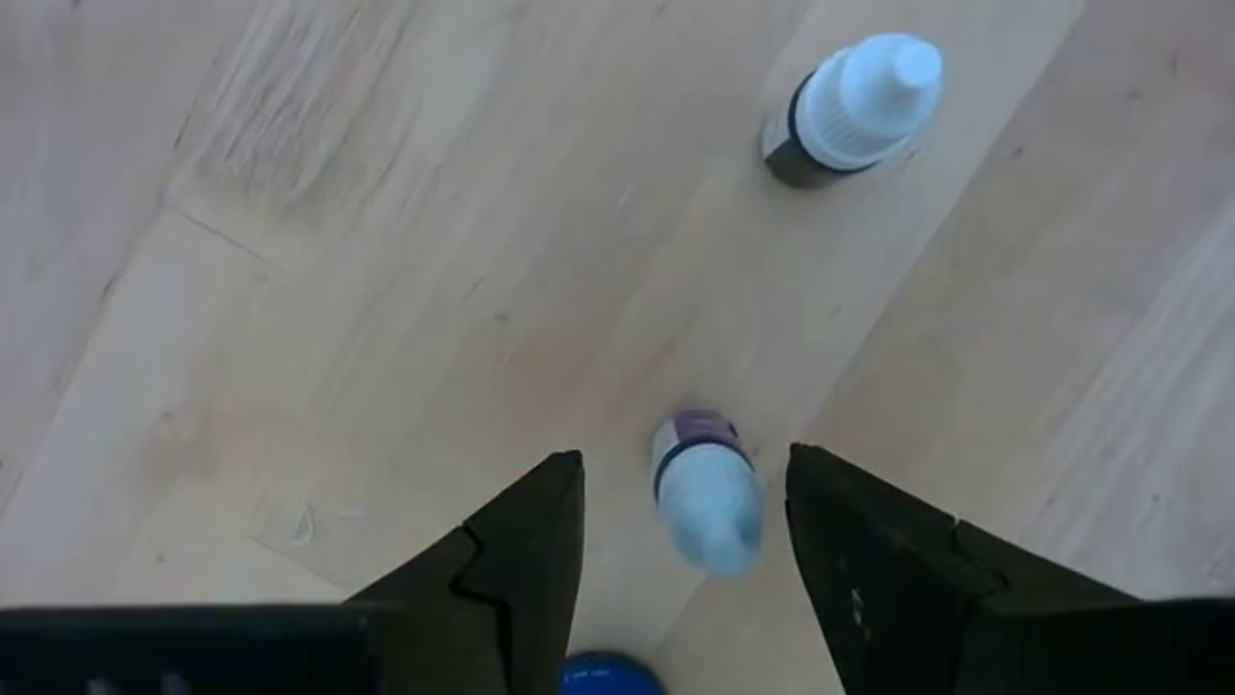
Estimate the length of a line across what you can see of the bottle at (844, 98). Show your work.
True size: about 1.7 cm
Endpoints: (820, 68), (889, 154)
Size in the image = sqrt((889 - 820)^2 + (154 - 68)^2) = 110 px
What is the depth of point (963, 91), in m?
0.124
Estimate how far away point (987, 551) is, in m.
0.066
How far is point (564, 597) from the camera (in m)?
0.086
